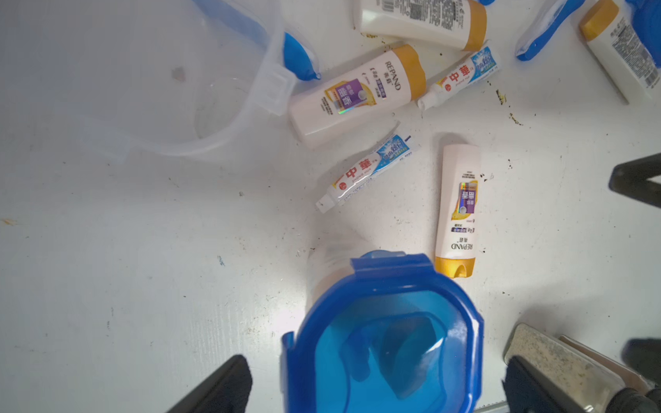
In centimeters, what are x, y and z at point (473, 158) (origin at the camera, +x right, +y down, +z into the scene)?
(13.9, -4.4, 23.9)

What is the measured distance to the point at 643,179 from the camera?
0.122 metres

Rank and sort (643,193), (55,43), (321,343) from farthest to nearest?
(55,43)
(643,193)
(321,343)

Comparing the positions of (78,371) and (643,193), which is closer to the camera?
(643,193)

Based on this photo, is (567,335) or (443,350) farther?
(567,335)

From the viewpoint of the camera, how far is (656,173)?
0.387 ft

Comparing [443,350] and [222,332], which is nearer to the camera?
[443,350]

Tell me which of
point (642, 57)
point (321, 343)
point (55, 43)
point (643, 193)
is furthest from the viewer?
point (642, 57)

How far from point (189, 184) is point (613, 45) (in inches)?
17.48

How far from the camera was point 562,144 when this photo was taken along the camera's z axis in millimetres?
272

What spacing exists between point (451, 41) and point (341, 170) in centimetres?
14.9

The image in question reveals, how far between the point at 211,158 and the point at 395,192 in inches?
6.44

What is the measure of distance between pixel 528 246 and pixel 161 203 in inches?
14.28

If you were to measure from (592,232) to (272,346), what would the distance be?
38.7 cm

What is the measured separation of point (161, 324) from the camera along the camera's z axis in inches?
9.11

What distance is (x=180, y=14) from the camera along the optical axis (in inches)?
8.85

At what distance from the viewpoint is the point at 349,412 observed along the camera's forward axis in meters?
0.105

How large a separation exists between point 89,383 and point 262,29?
0.297 metres

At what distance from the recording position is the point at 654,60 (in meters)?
0.276

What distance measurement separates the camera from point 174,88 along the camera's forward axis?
0.742 feet

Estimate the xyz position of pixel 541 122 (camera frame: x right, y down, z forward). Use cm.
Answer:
(23.6, -8.8, 26.7)

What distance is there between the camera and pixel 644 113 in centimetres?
28.5

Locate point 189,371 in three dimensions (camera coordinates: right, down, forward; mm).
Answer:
(-118, 131, 235)
